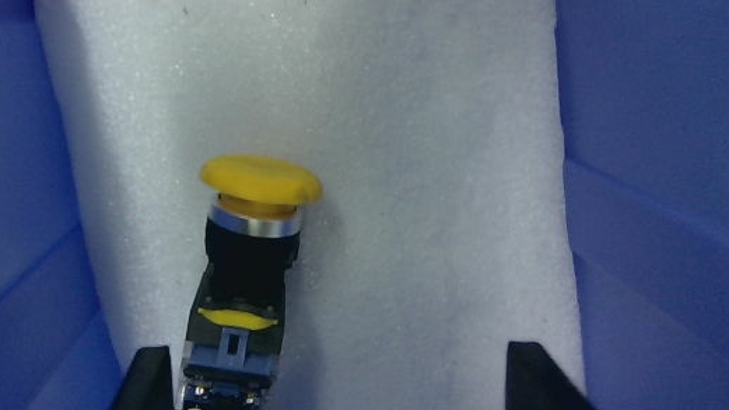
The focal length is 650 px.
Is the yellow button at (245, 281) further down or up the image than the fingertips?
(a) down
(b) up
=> b
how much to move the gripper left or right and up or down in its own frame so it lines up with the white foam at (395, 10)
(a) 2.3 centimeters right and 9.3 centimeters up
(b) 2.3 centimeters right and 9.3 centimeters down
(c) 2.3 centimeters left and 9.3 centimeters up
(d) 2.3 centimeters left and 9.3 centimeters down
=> a
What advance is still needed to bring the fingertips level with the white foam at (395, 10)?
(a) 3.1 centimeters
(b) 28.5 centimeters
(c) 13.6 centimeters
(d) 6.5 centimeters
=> d
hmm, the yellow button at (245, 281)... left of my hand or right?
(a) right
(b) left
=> b
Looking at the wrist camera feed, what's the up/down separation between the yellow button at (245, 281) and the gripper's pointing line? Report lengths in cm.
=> 0.9 centimeters up
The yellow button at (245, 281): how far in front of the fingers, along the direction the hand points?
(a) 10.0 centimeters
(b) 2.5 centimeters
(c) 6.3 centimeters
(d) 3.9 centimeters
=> d
